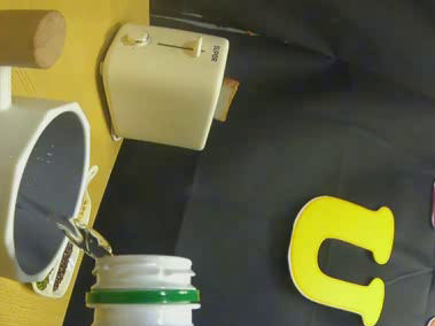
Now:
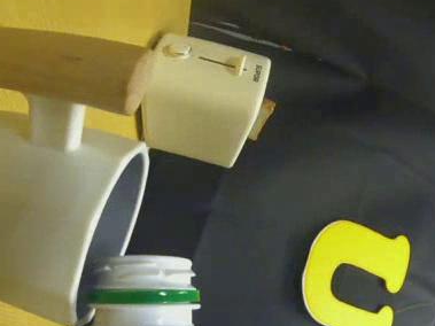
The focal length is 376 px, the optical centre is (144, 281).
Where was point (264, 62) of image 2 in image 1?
[222, 43]
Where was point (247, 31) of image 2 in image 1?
[211, 20]
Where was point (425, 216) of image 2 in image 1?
[406, 186]
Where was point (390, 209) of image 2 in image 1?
[370, 182]
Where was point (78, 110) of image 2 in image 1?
[3, 73]
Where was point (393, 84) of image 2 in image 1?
[360, 59]
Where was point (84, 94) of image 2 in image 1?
[2, 56]
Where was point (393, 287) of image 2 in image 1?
[381, 258]
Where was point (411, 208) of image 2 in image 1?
[391, 179]
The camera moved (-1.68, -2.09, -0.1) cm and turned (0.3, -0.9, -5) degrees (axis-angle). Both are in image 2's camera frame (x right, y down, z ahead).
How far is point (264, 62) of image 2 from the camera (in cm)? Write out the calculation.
In image 1: (222, 43)
Lens distortion: too large to triangulate
Estimated depth ≈ 38.0 cm
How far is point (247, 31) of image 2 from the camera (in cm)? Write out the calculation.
In image 1: (211, 20)
Lens distortion: too large to triangulate
Estimated depth ≈ 69.9 cm
